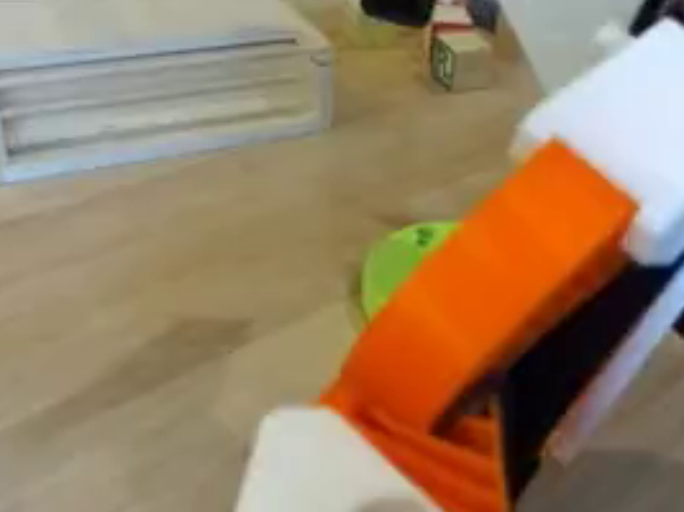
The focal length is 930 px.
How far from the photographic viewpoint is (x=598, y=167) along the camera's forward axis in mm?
153

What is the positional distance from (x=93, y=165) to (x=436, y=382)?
42.1 centimetres

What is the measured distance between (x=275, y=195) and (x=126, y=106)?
0.314 ft

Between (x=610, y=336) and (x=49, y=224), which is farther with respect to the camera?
(x=49, y=224)

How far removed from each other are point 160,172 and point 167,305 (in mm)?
113

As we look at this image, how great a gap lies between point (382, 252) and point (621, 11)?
229 millimetres

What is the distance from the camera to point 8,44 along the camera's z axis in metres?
0.52

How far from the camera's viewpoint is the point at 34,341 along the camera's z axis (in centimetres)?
41.4

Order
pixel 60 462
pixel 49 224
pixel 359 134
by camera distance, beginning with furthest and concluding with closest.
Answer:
pixel 359 134
pixel 49 224
pixel 60 462

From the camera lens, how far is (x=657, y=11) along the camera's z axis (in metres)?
0.20

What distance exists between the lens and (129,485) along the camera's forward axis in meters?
0.35

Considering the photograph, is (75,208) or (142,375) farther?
(75,208)

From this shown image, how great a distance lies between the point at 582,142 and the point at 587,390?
73 mm

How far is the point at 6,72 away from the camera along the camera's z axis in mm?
508

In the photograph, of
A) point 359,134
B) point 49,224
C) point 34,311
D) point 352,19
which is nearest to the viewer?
point 34,311

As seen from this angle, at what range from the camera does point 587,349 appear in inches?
7.46

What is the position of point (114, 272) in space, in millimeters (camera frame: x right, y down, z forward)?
(-101, 8, 454)

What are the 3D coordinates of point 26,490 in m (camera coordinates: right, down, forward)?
(-0.108, 0.083, 0.352)

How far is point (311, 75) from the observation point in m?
0.55

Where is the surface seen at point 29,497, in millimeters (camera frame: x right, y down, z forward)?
(-107, 85, 349)

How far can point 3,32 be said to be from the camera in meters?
0.53

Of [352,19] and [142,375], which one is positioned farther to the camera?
[352,19]

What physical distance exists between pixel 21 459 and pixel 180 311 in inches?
3.82
